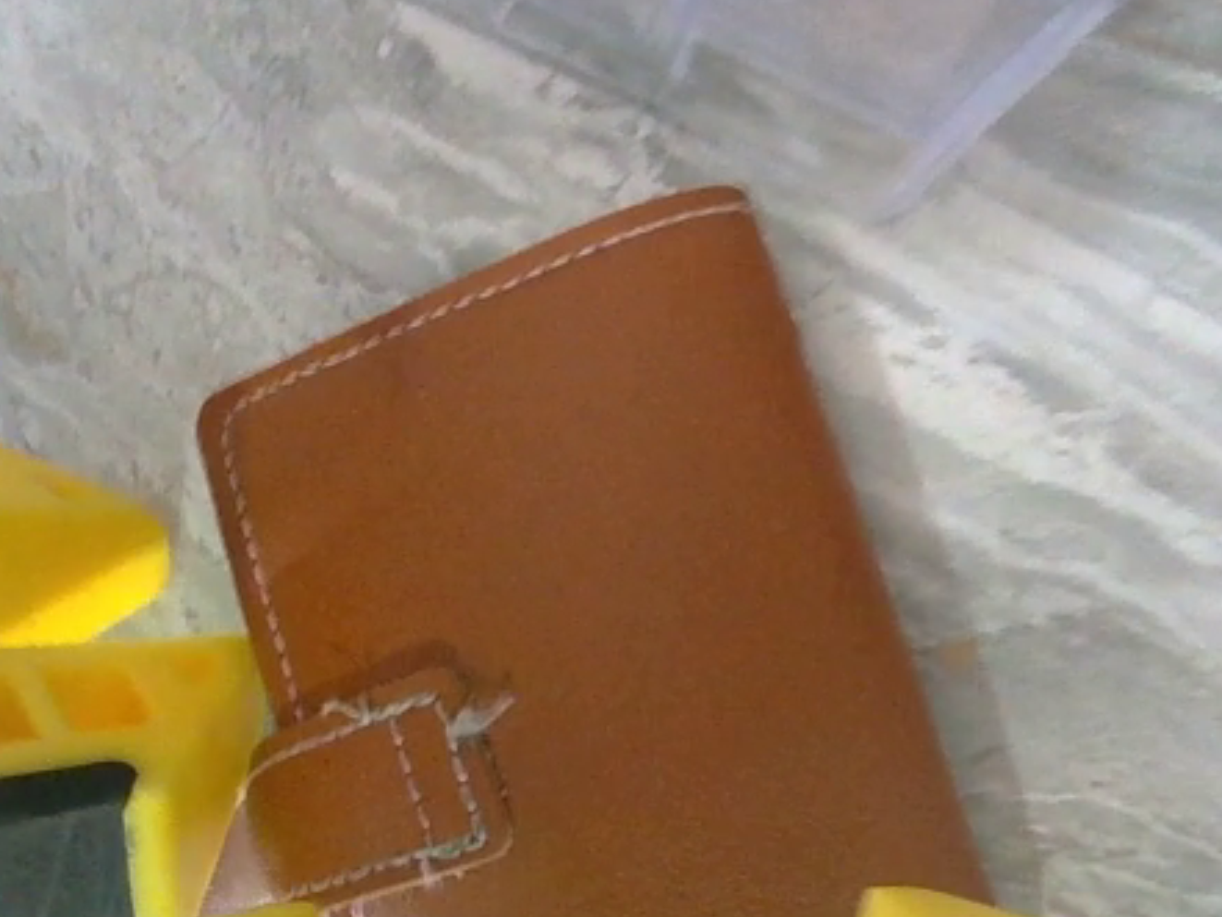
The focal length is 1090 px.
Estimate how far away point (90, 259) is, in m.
0.18
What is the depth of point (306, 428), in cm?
13.0
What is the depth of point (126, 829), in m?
0.11
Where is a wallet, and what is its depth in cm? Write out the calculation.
Position in the image: (588, 779)
Edges: (263, 869), (905, 649)
Apparent span = sqrt((905 - 263)^2 + (869 - 649)^2) = 679 px
Real span ≈ 7.8 cm
Distance = focal length * real span / apparent span = 1090 * 7.8 / 679 = 12.5 cm
